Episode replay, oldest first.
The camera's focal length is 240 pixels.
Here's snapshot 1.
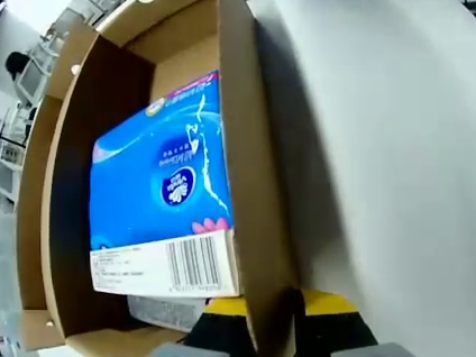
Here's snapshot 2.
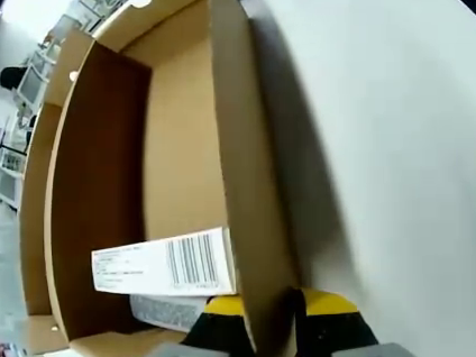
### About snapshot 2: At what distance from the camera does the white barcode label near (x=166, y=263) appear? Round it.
0.10 metres

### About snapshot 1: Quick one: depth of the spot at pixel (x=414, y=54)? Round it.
0.13 metres

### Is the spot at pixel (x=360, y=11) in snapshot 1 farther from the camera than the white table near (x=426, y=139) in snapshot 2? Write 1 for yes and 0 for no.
1

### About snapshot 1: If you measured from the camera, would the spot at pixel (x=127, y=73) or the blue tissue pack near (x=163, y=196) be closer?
The blue tissue pack near (x=163, y=196)

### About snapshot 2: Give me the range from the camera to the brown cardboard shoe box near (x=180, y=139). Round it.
0.20 metres

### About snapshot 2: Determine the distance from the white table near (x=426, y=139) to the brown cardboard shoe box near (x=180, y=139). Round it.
0.19 metres

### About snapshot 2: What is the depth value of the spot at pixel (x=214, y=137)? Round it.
0.18 metres

